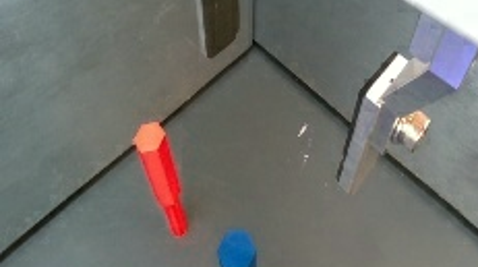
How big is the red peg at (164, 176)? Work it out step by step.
Physical span ≈ 9.6 cm
Edges: (144, 125), (185, 228)
Apparent span = √((185 - 144)² + (228 - 125)²) = 111 px
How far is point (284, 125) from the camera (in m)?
0.372
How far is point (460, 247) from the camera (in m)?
0.298
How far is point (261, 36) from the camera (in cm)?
42.4
